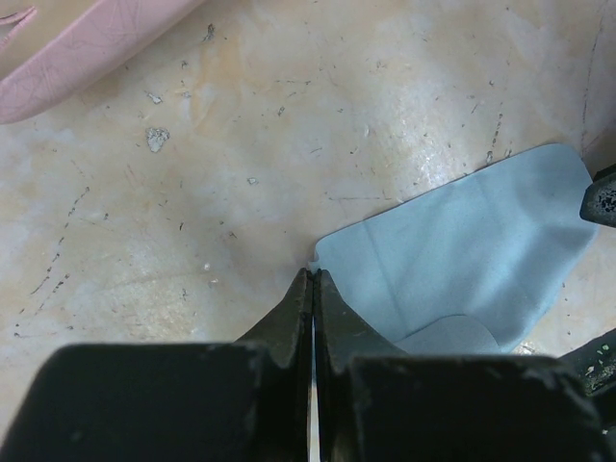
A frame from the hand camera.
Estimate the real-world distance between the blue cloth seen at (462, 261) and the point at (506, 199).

3.0 cm

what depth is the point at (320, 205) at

14.9 cm

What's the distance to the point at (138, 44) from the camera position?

9.4 cm

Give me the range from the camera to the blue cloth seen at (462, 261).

15.1 cm

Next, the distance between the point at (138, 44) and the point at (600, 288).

19.6 cm

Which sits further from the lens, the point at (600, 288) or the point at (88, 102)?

The point at (600, 288)

